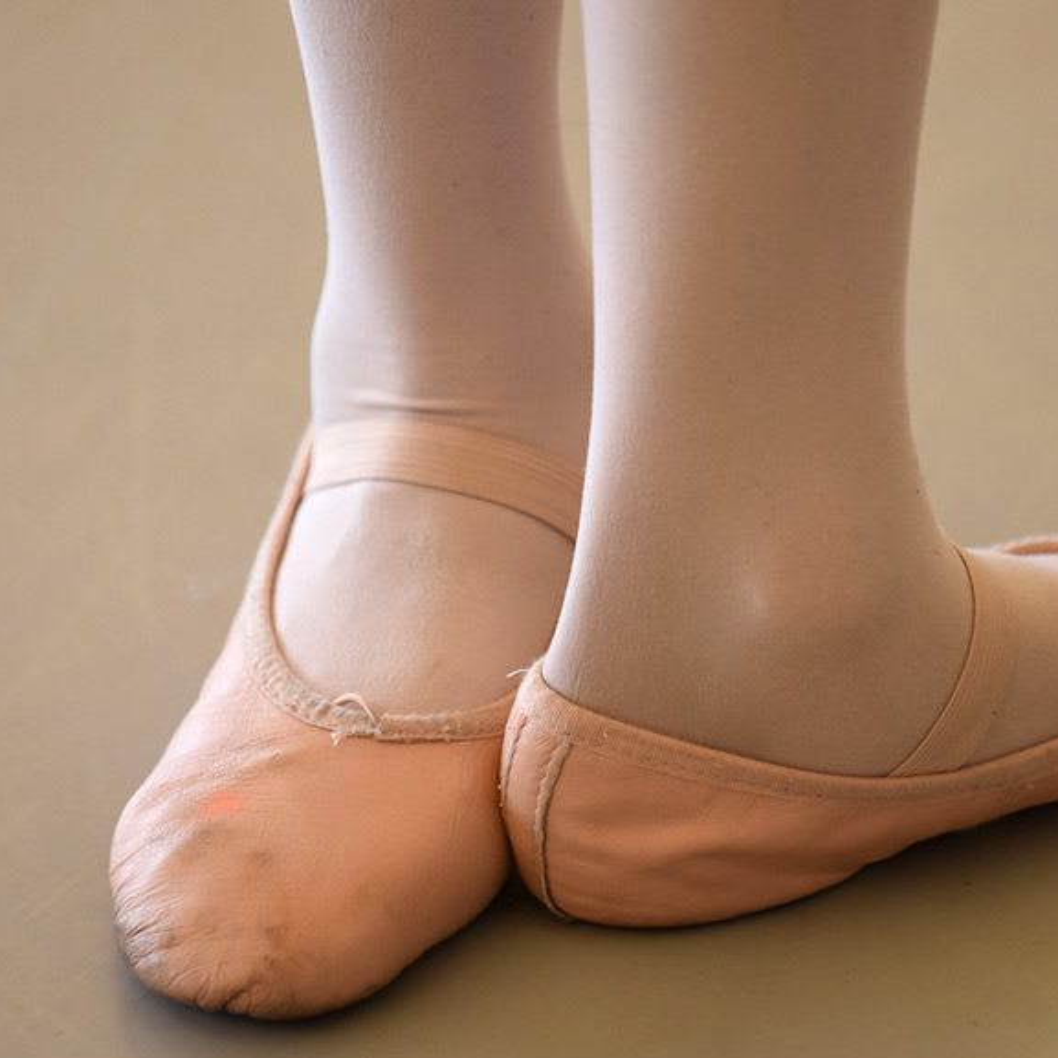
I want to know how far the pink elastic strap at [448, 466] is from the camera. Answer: 64.2 centimetres
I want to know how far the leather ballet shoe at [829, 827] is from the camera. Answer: 59.7 centimetres
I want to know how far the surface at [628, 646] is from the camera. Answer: 57.5 centimetres
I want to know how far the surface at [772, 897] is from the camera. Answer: 60.6 centimetres
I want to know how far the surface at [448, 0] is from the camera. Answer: 61.1 centimetres
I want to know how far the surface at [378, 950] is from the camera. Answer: 57.7 centimetres
